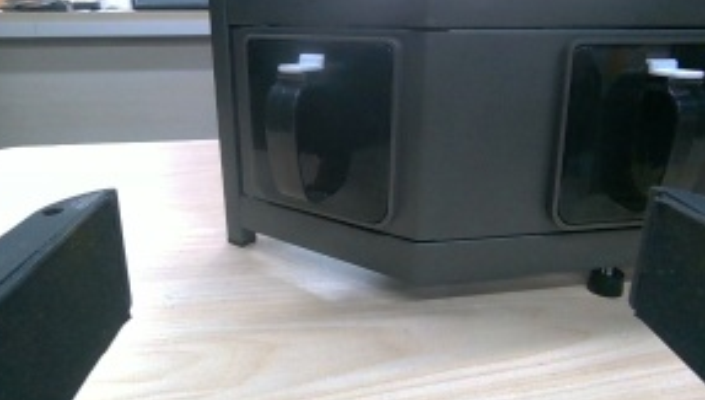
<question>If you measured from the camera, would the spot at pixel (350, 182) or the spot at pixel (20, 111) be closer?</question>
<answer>spot at pixel (350, 182)</answer>
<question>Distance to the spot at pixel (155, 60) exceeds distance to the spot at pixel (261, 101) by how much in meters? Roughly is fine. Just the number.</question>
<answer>1.24</answer>
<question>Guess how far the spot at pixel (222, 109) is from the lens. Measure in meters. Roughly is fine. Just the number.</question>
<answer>0.23</answer>
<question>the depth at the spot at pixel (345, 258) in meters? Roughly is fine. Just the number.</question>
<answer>0.22</answer>
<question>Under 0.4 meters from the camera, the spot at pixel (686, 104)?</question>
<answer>yes</answer>
